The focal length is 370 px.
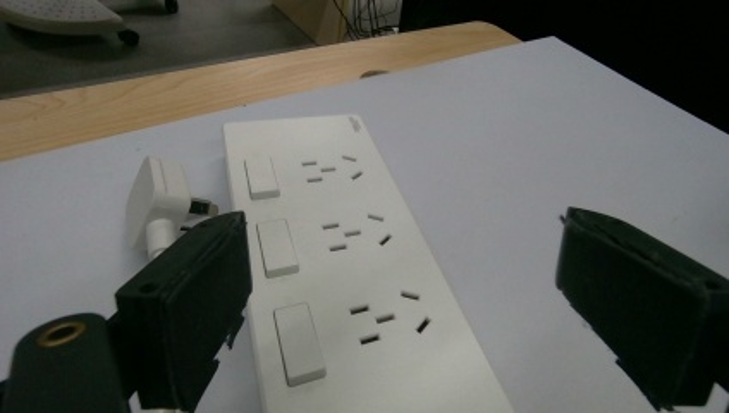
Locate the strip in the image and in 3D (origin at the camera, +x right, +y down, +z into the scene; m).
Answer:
(344,258), at (-0.009, 0.023, 0.167)

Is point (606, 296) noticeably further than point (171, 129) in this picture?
No

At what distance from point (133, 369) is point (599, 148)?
0.35 metres

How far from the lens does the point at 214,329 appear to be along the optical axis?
7.7 centimetres

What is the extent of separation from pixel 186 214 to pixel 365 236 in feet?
0.27

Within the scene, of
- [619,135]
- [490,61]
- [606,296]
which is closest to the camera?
[606,296]

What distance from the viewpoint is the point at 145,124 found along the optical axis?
0.27 m

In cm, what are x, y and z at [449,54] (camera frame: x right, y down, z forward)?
(9.6, -17.3, 42.2)

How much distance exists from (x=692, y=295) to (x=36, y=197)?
10.29 inches

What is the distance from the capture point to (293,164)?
0.660ft

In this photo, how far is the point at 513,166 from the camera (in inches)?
10.77

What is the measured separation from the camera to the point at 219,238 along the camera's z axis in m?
0.08

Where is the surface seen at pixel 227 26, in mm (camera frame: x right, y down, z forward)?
(-637, -836, 1722)

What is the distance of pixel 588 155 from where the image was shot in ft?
0.98

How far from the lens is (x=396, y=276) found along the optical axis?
0.17 metres

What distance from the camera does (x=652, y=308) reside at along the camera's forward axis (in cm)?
6.8

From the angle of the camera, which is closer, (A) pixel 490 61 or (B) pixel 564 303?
(B) pixel 564 303

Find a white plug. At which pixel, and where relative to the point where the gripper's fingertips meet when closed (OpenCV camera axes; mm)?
(160, 202), offset (-97, -9, 46)

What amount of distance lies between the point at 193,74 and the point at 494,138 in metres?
0.26
